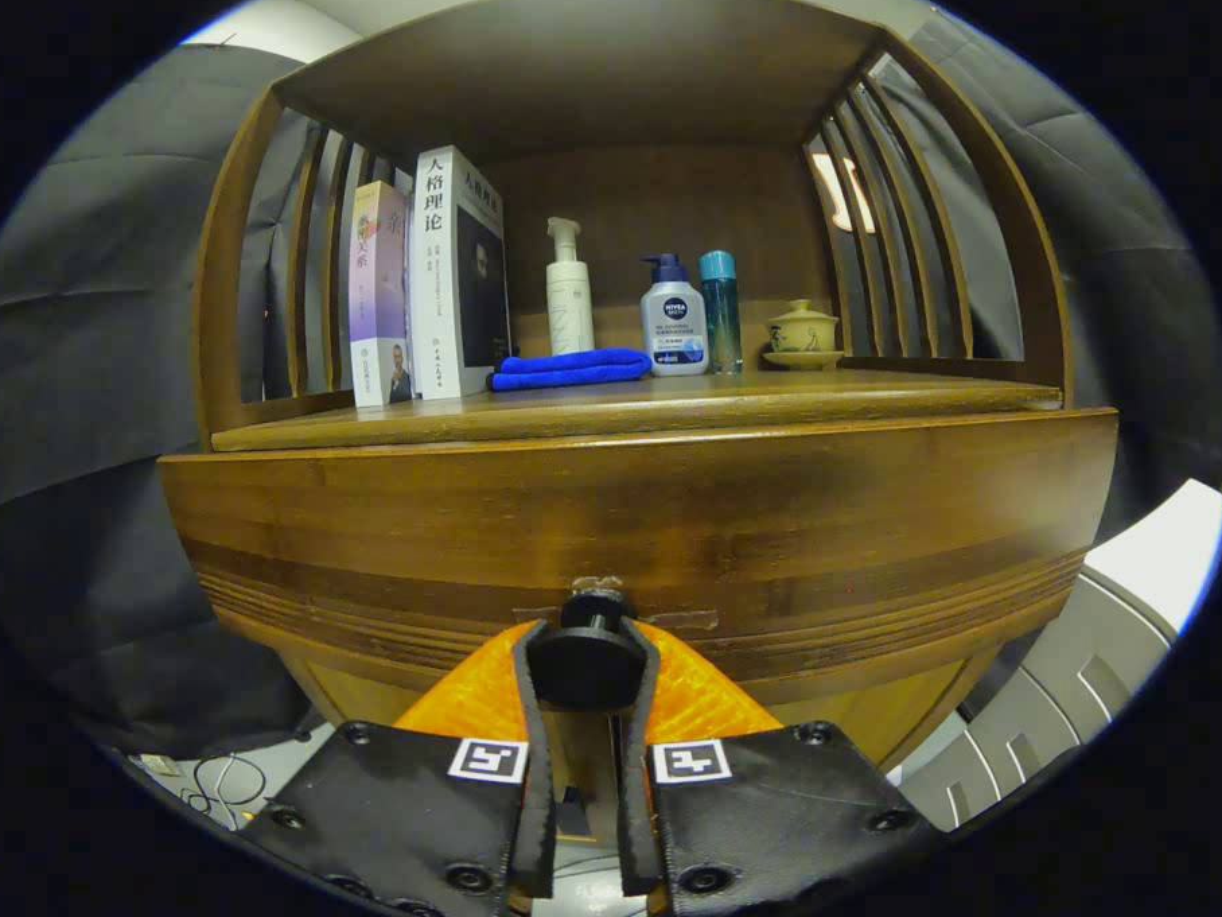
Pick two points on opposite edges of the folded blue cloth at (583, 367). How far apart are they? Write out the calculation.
Real span ≈ 13.6 cm
Opposite edges: (492, 375), (651, 362)
Span in the image = √((651 − 492)² + (375 − 362)²) = 160 px
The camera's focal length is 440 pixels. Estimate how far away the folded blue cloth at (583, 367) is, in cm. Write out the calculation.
Distance = focal length × real span / span in the image = 440 × 13.6 / 160 = 37.4 cm
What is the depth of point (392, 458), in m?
0.17
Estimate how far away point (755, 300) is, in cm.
48.3
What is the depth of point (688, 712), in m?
0.09
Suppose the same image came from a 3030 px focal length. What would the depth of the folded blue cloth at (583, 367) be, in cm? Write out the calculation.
Distance = focal length × real span / span in the image = 3030 × 13.6 / 160 = 257.6 cm
